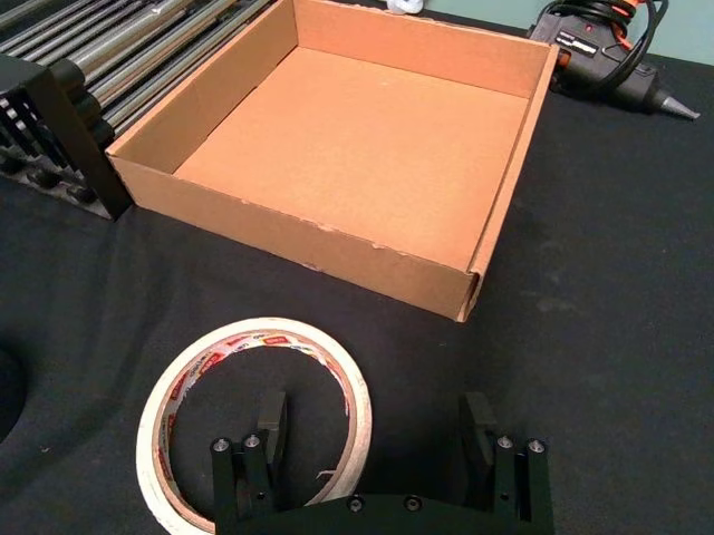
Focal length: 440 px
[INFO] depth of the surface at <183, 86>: 25.6 centimeters
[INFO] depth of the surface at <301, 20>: 33.7 centimeters
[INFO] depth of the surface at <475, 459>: 15.6 centimeters
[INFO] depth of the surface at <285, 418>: 17.0 centimeters
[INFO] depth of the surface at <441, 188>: 25.7 centimeters
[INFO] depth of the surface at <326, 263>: 21.6 centimeters
